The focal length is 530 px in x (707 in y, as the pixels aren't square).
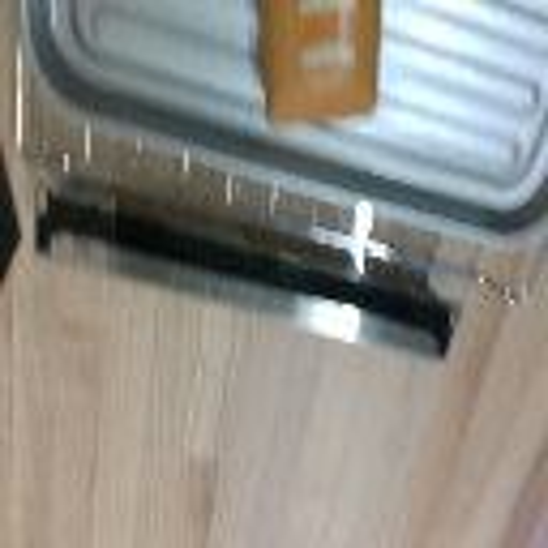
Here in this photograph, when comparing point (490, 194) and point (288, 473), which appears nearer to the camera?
point (490, 194)

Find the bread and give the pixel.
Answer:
(323, 53)

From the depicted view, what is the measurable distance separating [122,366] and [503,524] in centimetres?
35.4

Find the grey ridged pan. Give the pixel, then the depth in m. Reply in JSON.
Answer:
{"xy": [151, 66], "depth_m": 0.250}

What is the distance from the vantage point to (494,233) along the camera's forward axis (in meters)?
0.265

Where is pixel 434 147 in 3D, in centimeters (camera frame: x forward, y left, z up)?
(25.9, -7.8, 4.6)

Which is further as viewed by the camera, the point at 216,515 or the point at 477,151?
the point at 216,515

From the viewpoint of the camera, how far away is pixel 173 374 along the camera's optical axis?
38.2 cm

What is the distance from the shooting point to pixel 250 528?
1.518 ft

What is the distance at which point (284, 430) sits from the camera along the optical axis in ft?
1.374

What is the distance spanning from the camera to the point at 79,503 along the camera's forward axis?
426 millimetres

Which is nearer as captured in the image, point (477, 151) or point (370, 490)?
point (477, 151)

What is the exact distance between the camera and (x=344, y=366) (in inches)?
15.88

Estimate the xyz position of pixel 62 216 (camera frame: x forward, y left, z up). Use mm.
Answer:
(283, 113, 22)

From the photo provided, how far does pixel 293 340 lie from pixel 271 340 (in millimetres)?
16

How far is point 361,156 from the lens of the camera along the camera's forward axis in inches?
10.31

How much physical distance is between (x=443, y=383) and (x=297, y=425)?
0.117m

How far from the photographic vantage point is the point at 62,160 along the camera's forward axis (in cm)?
28.4

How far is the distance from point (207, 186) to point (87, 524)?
263mm
